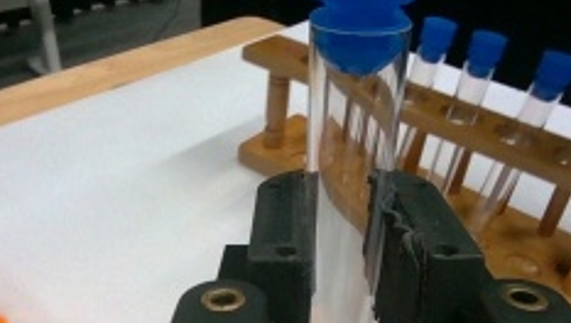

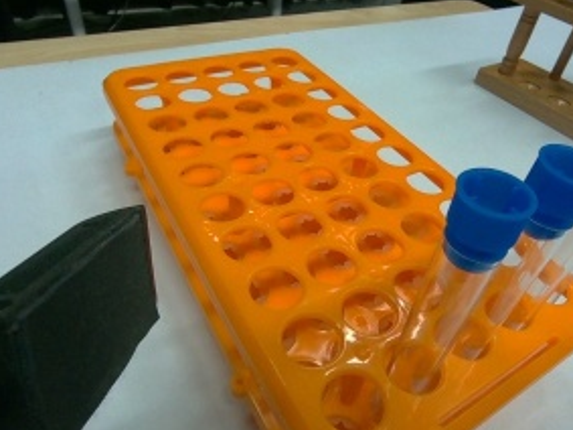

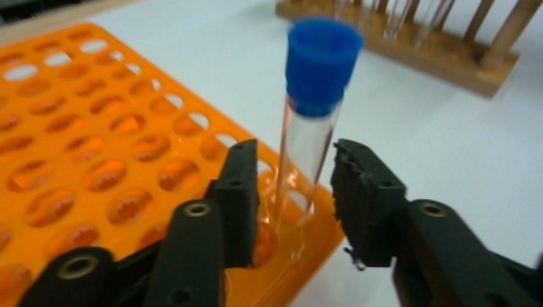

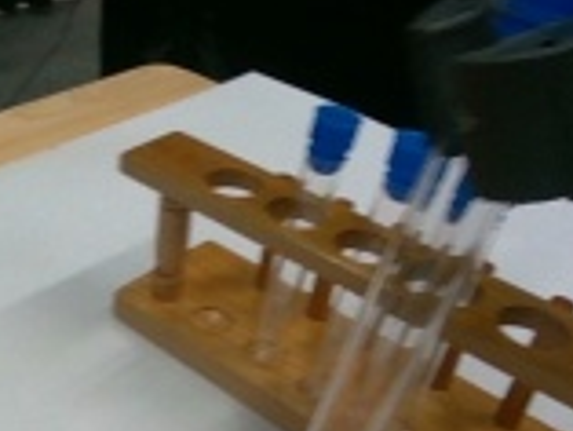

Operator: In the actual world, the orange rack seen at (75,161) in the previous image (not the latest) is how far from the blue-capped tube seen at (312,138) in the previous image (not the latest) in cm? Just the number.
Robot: 11.0
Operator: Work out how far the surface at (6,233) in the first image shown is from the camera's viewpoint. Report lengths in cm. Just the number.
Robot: 29.9
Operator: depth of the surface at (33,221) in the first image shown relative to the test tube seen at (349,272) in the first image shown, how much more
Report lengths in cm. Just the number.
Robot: 22.9
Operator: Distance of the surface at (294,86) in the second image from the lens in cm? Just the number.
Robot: 25.8
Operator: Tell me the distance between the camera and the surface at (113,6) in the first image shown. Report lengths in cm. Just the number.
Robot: 245.1
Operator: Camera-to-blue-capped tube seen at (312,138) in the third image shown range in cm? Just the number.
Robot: 8.3
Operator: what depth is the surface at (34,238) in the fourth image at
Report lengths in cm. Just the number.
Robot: 40.6
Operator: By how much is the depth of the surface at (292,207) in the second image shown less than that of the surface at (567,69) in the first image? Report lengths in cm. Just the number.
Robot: 6.0
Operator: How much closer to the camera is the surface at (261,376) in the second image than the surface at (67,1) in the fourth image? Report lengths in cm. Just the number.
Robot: 254.0
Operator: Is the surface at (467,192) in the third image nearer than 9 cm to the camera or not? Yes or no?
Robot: no
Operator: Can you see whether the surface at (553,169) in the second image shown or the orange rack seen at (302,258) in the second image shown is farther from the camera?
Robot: orange rack seen at (302,258) in the second image shown
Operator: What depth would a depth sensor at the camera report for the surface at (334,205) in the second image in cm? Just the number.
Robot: 18.5
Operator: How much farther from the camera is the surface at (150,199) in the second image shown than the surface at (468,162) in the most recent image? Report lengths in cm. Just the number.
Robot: 9.2
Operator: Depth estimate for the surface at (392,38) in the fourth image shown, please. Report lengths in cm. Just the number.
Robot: 115.9
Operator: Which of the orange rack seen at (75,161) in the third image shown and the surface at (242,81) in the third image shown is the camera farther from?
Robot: surface at (242,81) in the third image shown
